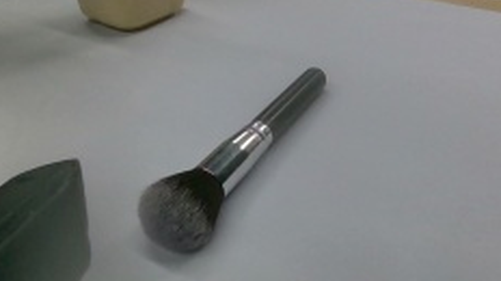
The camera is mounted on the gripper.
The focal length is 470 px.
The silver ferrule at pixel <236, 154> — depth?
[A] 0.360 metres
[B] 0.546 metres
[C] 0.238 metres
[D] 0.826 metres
C
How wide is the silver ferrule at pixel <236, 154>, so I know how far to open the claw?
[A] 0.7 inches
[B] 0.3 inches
A
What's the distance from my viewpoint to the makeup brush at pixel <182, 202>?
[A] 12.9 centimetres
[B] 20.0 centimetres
B
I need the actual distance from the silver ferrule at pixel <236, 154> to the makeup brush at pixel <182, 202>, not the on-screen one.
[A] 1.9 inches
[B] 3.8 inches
A
